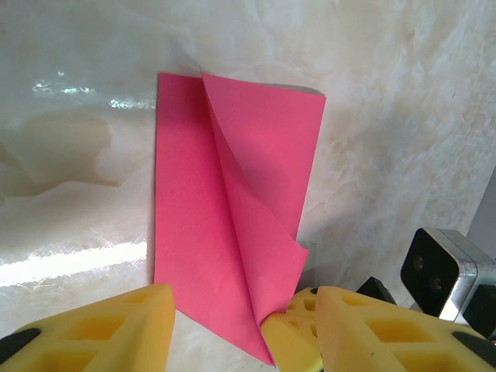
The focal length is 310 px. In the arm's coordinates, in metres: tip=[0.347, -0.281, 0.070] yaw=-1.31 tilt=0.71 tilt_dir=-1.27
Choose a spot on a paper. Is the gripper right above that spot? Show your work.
Paper: at (236, 141)
Spot straight below the gripper: (164, 228)
Gap right in the picture: about 0.038 m
Gap up in the picture: about 0.031 m
Picture right, in the arm's axes = (cos(yaw), sin(yaw)) = (cos(-1.31), sin(-1.31)) = (0.258, -0.966)
Picture up, in the arm's axes = (-sin(yaw), cos(yaw)) = (0.966, 0.258)
Move = gap right * picture right + gap up * picture up = 0.038 * (0.258, -0.966) + 0.031 * (0.966, 0.258) = (0.040, -0.029) m
New position = tip + move = (0.347, -0.281) + (0.040, -0.029) = (0.387, -0.310) m
Length of the move = sqrt(0.040^2 + (-0.029)^2) = 0.049 m
Lined up (within 0.02 m)? 0.049 >= 0.02, so no
